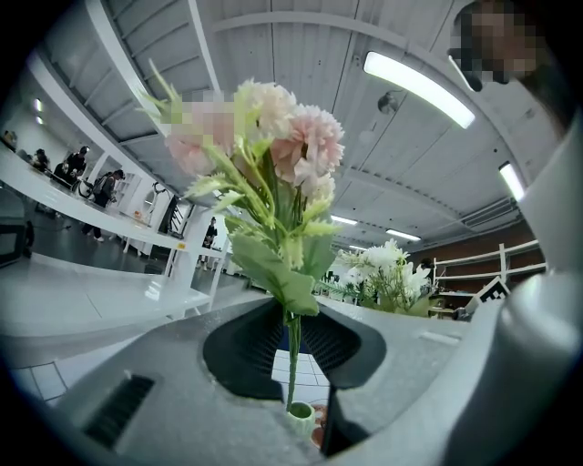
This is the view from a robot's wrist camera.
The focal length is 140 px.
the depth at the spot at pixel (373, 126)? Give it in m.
1.190 meters
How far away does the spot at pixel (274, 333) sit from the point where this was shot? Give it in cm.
8.7 centimeters
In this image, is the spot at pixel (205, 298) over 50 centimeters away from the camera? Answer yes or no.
yes
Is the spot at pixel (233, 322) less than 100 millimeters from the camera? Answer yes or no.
yes
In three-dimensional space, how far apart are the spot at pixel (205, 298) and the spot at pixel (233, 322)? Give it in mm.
1362 millimeters
